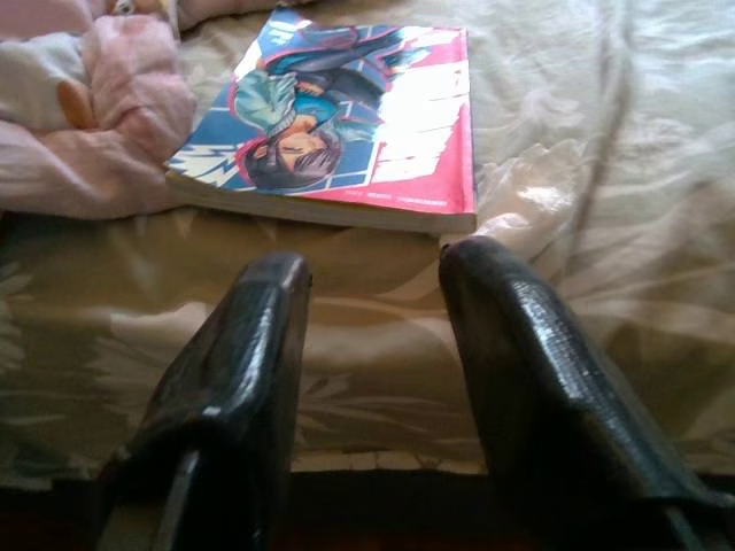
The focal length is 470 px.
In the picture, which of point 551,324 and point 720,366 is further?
point 720,366

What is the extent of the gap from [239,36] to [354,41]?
3.21 inches

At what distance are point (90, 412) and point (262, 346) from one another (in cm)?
23.3

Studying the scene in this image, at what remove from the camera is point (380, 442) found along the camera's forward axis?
251 mm

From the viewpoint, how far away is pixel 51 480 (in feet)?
0.95

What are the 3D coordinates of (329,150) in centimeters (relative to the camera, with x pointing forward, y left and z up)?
(22.5, 1.8, 5.7)

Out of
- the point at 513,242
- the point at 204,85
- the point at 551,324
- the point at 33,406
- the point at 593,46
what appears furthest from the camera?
the point at 593,46

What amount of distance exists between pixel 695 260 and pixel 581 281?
0.06 metres

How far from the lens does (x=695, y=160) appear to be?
9.45 inches

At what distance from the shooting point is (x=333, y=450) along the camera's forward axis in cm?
26.9

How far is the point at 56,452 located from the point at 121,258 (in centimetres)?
14.7

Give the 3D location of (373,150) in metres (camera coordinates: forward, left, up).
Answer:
(0.227, -0.004, 0.057)

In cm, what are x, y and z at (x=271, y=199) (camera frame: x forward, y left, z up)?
(20.1, 4.1, 3.0)

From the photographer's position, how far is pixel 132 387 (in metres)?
0.23

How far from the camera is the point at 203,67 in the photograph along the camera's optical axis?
289 mm

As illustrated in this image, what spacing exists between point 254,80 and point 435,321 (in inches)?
6.84

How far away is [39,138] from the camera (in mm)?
191

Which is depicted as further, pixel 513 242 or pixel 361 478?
pixel 361 478

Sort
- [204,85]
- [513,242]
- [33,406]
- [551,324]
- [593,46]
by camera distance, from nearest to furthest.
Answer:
1. [551,324]
2. [513,242]
3. [33,406]
4. [204,85]
5. [593,46]

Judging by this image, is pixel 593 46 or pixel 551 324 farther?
pixel 593 46

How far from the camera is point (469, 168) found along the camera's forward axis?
219 millimetres

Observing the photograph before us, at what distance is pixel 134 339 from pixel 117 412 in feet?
0.21

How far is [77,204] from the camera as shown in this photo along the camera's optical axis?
7.52 inches
